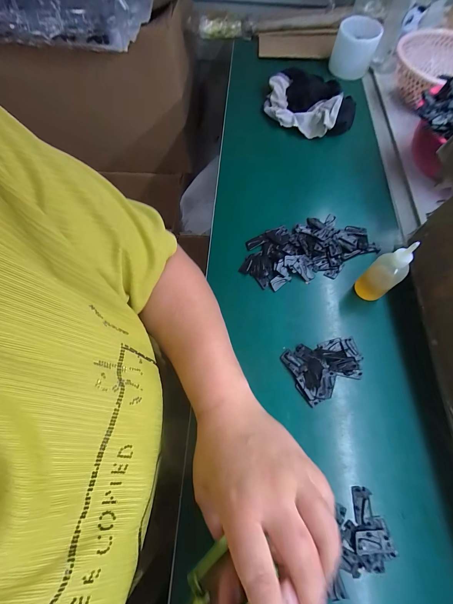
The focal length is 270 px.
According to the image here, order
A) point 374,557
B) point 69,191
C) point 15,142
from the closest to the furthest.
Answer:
1. point 15,142
2. point 69,191
3. point 374,557

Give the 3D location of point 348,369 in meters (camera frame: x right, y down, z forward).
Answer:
(0.150, 0.083, 0.326)

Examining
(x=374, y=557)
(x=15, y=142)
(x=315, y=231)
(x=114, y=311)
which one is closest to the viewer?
(x=15, y=142)

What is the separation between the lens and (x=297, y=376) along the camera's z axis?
1.072 feet

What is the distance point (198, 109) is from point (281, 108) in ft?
1.943

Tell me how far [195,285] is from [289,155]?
421 mm

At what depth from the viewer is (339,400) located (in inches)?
12.46

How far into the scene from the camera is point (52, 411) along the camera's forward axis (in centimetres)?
16.7

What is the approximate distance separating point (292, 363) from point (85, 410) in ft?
0.775

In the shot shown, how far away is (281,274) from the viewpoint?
383 millimetres

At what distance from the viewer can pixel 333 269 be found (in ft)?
1.276

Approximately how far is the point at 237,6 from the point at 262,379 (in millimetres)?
1095

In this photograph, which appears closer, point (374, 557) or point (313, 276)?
point (374, 557)

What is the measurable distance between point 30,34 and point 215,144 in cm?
62.0

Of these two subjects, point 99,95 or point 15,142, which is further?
point 99,95

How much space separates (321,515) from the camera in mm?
177

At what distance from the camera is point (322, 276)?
387 mm

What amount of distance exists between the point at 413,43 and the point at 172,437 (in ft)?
2.634

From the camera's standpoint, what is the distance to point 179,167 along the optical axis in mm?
1129

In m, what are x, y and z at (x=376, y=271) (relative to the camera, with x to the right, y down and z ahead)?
(0.188, -0.039, 0.332)

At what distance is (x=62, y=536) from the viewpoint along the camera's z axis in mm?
160

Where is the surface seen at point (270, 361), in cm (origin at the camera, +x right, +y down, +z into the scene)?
(5.6, 7.7, 34.3)

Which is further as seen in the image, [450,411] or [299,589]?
[450,411]
